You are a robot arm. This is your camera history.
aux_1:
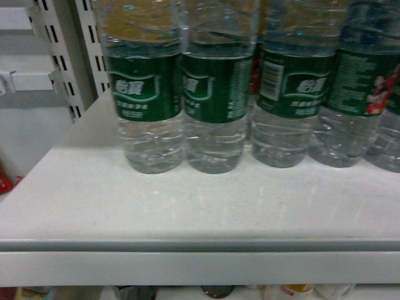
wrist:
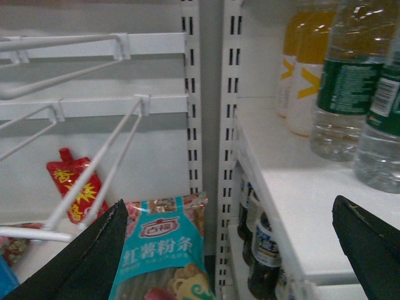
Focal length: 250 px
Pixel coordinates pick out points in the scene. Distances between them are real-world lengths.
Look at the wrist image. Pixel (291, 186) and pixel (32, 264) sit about 49.3 cm from each other.
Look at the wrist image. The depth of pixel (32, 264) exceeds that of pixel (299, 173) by 18.0 cm.
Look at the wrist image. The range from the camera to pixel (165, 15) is 39.3 cm.
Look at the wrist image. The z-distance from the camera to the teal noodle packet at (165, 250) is 43.0 cm.
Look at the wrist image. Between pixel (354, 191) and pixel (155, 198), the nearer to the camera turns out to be pixel (354, 191).
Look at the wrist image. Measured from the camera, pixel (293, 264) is 19.3 cm away.
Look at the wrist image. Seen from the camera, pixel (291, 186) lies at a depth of 27.1 cm.
